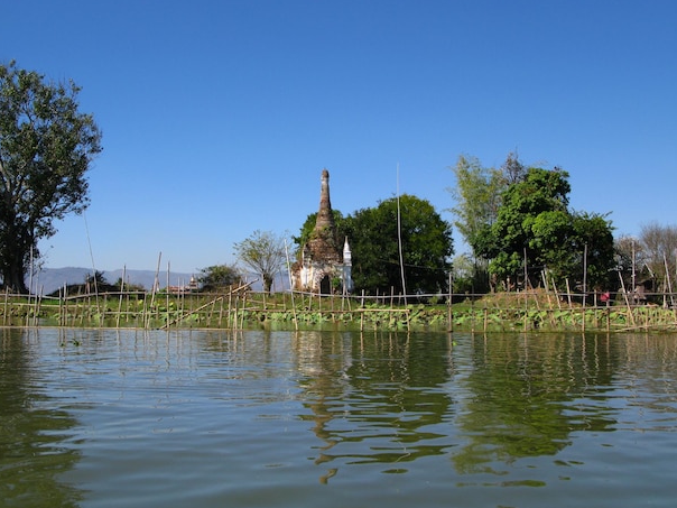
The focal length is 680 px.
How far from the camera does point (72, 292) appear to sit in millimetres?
31809

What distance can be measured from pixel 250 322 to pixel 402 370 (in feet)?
43.2

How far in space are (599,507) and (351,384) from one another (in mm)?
4990

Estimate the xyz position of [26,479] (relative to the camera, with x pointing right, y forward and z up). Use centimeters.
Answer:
(-199, 431, -144)

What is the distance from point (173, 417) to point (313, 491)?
256 cm

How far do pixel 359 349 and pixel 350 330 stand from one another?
6.60m

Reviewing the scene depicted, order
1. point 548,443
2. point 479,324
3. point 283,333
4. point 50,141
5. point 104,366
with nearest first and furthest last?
point 548,443 → point 104,366 → point 283,333 → point 479,324 → point 50,141

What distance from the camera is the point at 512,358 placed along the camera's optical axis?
12.3 m

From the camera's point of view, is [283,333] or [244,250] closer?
[283,333]

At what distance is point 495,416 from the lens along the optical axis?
6485mm

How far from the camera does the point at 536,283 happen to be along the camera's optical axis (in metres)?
33.5

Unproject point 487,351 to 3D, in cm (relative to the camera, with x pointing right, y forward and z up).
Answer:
(299, 1363, -196)

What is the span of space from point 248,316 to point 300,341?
7547mm

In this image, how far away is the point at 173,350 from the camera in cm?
1323

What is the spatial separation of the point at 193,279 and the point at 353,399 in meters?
30.8

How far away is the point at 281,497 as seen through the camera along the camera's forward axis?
403 centimetres

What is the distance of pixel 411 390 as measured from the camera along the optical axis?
8139 millimetres

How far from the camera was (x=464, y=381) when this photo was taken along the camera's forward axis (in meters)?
8.97

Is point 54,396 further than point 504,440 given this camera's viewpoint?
Yes

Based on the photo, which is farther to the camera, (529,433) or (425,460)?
(529,433)

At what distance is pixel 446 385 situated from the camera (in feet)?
28.3

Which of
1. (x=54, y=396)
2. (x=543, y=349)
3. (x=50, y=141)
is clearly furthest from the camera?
(x=50, y=141)

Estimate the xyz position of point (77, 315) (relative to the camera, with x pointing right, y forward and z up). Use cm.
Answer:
(-904, 2341, -214)
